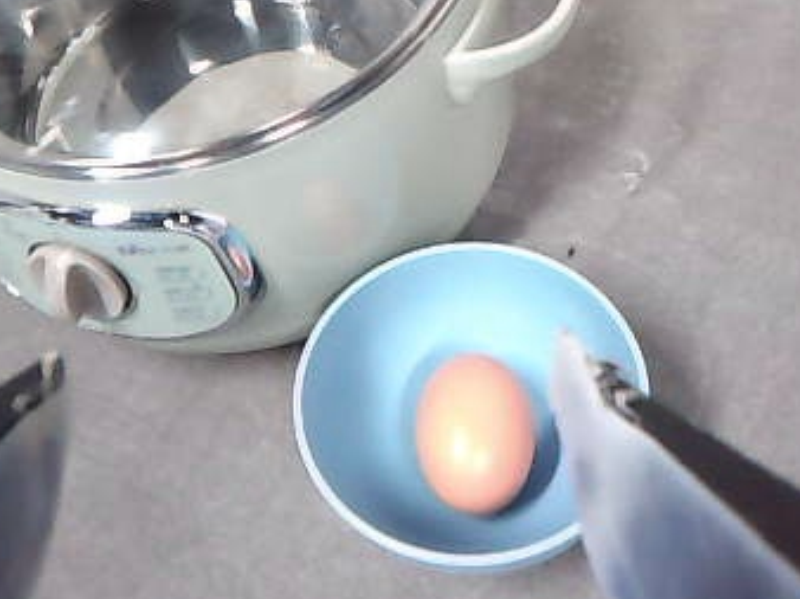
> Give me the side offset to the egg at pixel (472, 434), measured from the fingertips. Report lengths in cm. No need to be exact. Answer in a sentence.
Relative to the jaws, the side-to-side position of the egg at pixel (472, 434) is 5cm right.
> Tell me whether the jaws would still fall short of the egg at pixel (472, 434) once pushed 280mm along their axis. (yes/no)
No.
